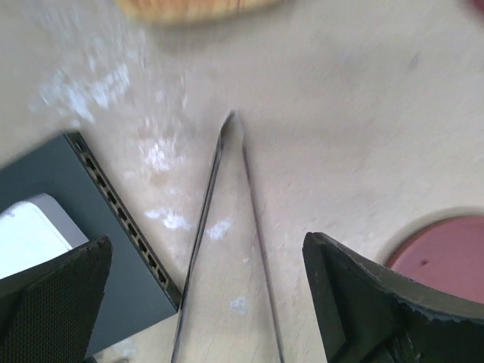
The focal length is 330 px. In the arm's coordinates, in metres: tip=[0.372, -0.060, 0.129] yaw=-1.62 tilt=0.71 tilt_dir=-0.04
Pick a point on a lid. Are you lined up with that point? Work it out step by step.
Lid: pixel (471, 256)
Going straight down, the gripper lands at: (221, 196)
Error right in the picture ~ 0.206 m
Error up in the picture ~ -0.049 m
Picture right, in the arm's axes = (cos(yaw), sin(yaw)) = (cos(-1.62), sin(-1.62)) = (-0.049, -0.999)
Picture up, in the arm's axes = (-sin(yaw), cos(yaw)) = (0.999, -0.049)
Move = error right * picture right + error up * picture up = 0.206 * (-0.049, -0.999) + (-0.049) * (0.999, -0.049) = (-0.059, -0.203) m
Target = tip + move = (0.372, -0.060) + (-0.059, -0.203) = (0.313, -0.263) m
Distance to move = sqrt((-0.059)**2 + (-0.203)**2) = 0.211 m
Lined up (within 0.02 m)? 0.211 >= 0.02, so no
